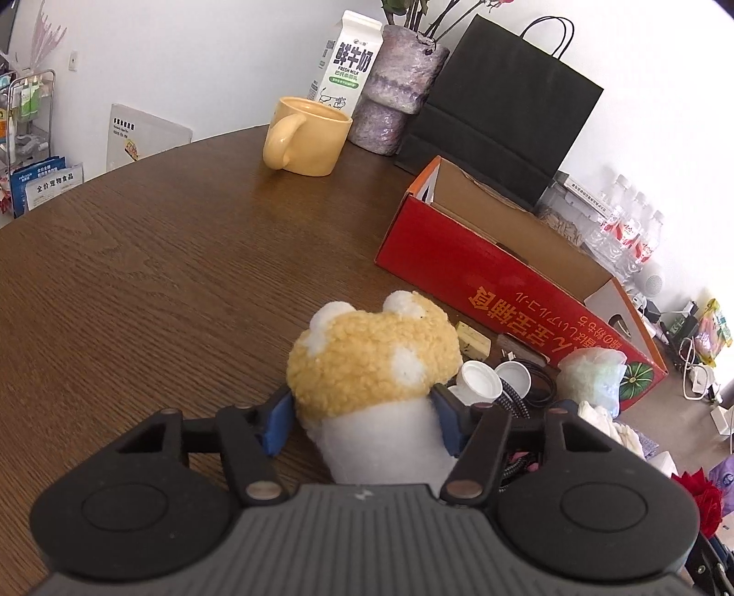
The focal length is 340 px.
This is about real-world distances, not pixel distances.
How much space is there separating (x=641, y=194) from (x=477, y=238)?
1.905 ft

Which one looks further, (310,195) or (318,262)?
(310,195)

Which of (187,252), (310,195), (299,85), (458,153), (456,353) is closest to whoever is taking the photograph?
(456,353)

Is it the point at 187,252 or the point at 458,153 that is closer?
the point at 187,252

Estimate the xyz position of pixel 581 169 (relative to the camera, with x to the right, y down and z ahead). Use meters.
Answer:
(0.438, -0.277, 0.556)

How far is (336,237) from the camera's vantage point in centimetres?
30.3

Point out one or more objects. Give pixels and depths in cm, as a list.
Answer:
- plush toy (376, 366): 13.1 cm
- brown table (152, 274): 18.9 cm
- yellow mug (307, 135): 34.3 cm
- open red cardboard box (481, 265): 25.8 cm

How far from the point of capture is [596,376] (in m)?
0.20

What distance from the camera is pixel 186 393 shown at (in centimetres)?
14.7

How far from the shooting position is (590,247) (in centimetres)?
55.3

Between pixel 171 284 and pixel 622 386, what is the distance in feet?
1.32

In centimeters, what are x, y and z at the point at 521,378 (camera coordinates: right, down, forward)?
(11.0, 5.1, 22.1)

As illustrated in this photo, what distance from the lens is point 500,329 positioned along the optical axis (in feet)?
0.94

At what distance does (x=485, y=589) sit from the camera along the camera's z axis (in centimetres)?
3.4

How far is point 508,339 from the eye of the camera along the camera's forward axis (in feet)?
0.94

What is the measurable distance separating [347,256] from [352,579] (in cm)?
26.3

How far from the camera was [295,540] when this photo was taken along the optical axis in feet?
0.15

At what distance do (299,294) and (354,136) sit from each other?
17.73 inches
